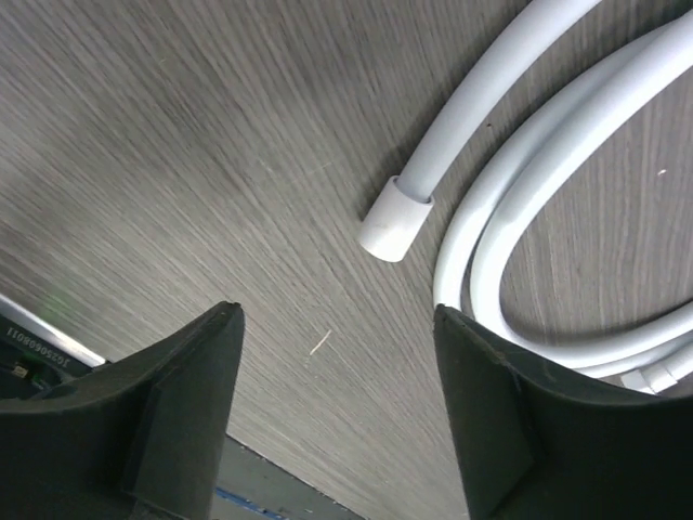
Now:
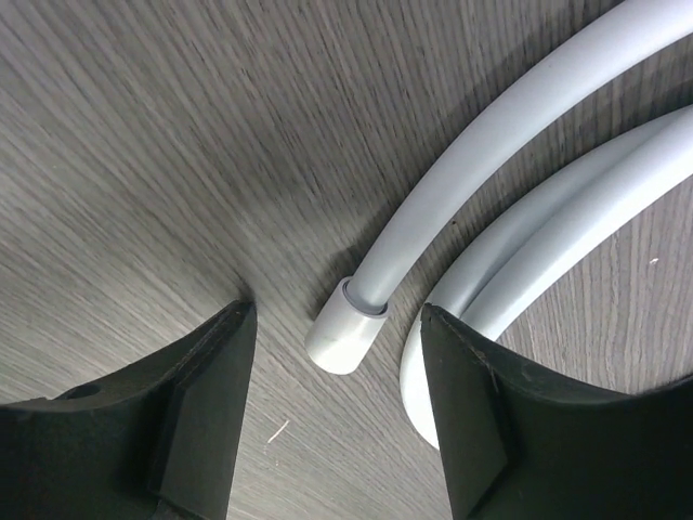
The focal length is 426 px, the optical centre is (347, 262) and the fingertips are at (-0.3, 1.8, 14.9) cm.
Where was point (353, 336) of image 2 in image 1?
[403, 223]
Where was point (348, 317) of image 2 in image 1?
[399, 205]
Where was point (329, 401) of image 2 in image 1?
[368, 310]
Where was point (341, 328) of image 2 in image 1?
[393, 215]
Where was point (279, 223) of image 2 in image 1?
[342, 119]
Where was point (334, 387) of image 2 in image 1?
[373, 294]
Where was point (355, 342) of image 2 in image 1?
[403, 233]
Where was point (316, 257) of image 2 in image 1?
[370, 155]
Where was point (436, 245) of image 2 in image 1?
[472, 146]
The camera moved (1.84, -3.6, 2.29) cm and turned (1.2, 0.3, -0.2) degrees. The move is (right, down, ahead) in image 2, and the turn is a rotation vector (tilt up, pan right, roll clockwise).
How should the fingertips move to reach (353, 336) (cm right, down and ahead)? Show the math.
In image 1: (403, 223)
Lens distortion: small
With the camera's turn undone = (403, 223) rotated by (-1.2, -0.3, 0.2) degrees = (401, 232)
Parallax in y = 232 - 336 = -104 px
Pixels from centre = 232 - 262 = -30 px
Depth = (focal length * move down - pixels from centre * move ahead) / parallax = (426 * (-3.6) - (-30) * 2.29) / (-104) = (-1533.6 - (-68.7)) / (-104) = -1464.9 / (-104) = 14.1 cm
Right of the camera = (x - centre x) * depth / focal length = (353 - 347) * 14.1 / 426 = 0.2 cm
Down from the camera = (y - centre y) * depth / focal length = (336 - 262) * 14.1 / 426 = 2.4 cm
From the fingertips = (right, down, depth) - fingertips = (0.2, 2.4, 14.1) - (-0.3, 1.8, 14.9) = (0.5, 0.6, -0.8) cm
Between the fingers? yes
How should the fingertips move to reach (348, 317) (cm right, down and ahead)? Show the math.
In image 1: (399, 205)
Lens distortion: small
With the camera's turn undone = (399, 205) rotated by (-1.2, -0.3, 0.2) degrees = (397, 214)
Parallax in y = 214 - 317 = -103 px
Pixels from centre = 214 - 262 = -48 px
Depth = (focal length * move down - pixels from centre * move ahead) / parallax = (426 * (-3.6) - (-48) * 2.29) / (-103) = (-1533.6 - (-109.92)) / (-103) = -1423.68 / (-103) = 13.8 cm
Right of the camera = (x - centre x) * depth / focal length = (348 - 347) * 13.8 / 426 = 0.0 cm
Down from the camera = (y - centre y) * depth / focal length = (317 - 262) * 13.8 / 426 = 1.8 cm
From the fingertips = (right, down, depth) - fingertips = (0.0, 1.8, 13.8) - (-0.3, 1.8, 14.9) = (0.3, 0.0, -1.1) cm
Between the fingers? yes
